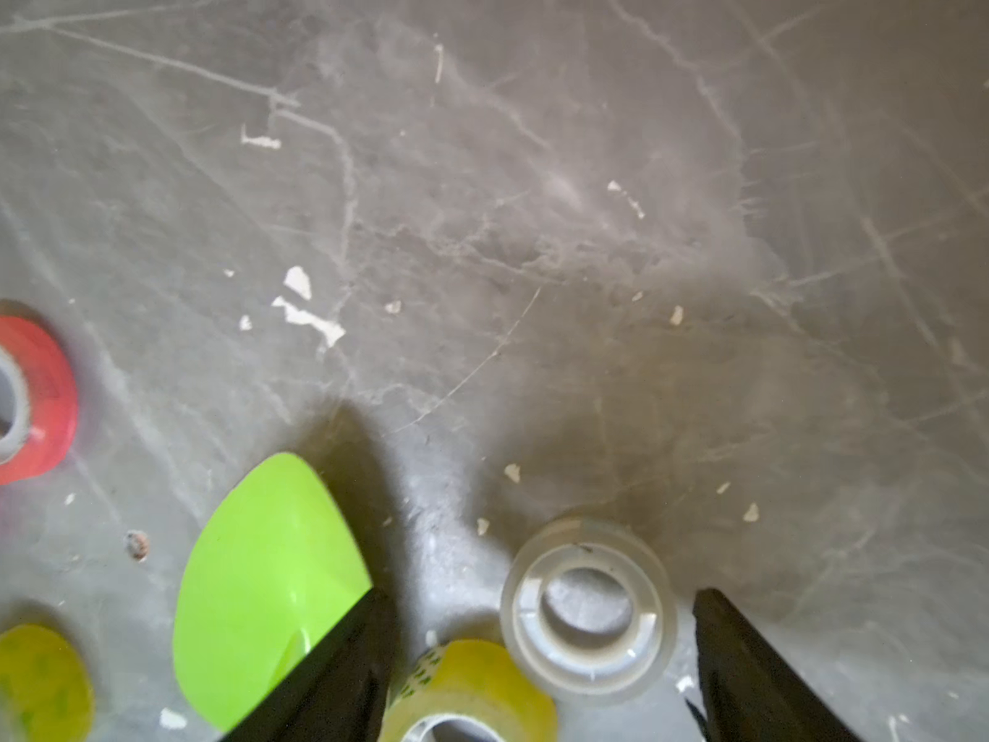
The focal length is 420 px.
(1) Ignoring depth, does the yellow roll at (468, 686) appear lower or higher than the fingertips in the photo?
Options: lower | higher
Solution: lower
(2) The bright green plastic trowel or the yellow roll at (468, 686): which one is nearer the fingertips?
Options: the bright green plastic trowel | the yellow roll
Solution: the yellow roll
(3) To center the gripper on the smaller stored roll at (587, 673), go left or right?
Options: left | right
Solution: right
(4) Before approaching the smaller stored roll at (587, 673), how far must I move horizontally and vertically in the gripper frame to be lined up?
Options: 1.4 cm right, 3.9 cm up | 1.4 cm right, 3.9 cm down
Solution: 1.4 cm right, 3.9 cm down
